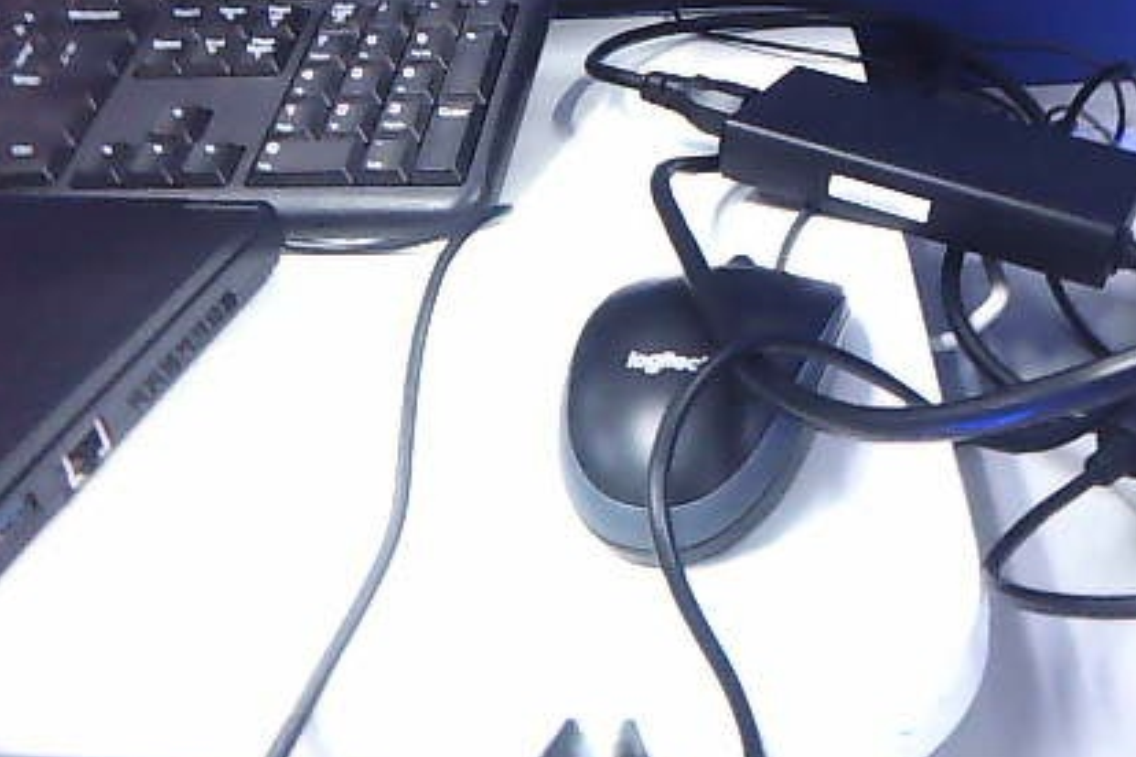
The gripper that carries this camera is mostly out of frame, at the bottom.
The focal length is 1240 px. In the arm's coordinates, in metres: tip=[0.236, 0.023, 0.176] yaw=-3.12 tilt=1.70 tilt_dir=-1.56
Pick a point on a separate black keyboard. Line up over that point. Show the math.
Separate black keyboard: pixel (341, 89)
Spot straight below the gripper: below the image
Offset right in the image ≈ -0.134 m
Offset up in the image ≈ 0.358 m
Image right, in the arm's axes = (cos(yaw), sin(yaw)) = (cos(-3.12), sin(-3.12)) = (-1.000, -0.022)
Image up, in the arm's axes = (-sin(yaw), cos(yaw)) = (0.022, -1.000)
Move = offset right × image right + offset up × image up = -0.134 × (-1.000, -0.022) + 0.358 × (0.022, -1.000) = (0.142, -0.355) m
New position = tip + move = (0.236, 0.023) + (0.142, -0.355) = (0.378, -0.332) m
Distance to move = √(0.142² + (-0.355)²) = 0.382 m
Lined up before the move (within 0.02 m)? 0.382 ≥ 0.02, so no
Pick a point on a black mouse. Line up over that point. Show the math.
Black mouse: pixel (646, 341)
Spot straight below the gripper: below the image
Offset right in the image ≈ -0.014 m
Offset up in the image ≈ 0.174 m
Image right, in the arm's axes = (cos(yaw), sin(yaw)) = (cos(-3.12), sin(-3.12)) = (-1.000, -0.022)
Image up, in the arm's axes = (-sin(yaw), cos(yaw)) = (0.022, -1.000)
Move = offset right × image right + offset up × image up = -0.014 × (-1.000, -0.022) + 0.174 × (0.022, -1.000) = (0.018, -0.174) m
New position = tip + move = (0.236, 0.023) + (0.018, -0.174) = (0.254, -0.151) m
Distance to move = √(0.018² + (-0.174)²) = 0.175 m
Lined up before the move (within 0.02 m)? 0.175 ≥ 0.02, so no
